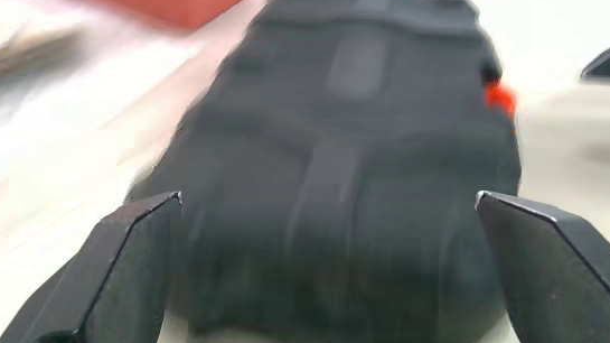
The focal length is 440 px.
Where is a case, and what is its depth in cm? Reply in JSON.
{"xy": [352, 196], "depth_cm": 14.8}
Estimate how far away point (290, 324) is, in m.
0.15
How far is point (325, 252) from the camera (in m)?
0.14
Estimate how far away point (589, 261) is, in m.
0.07
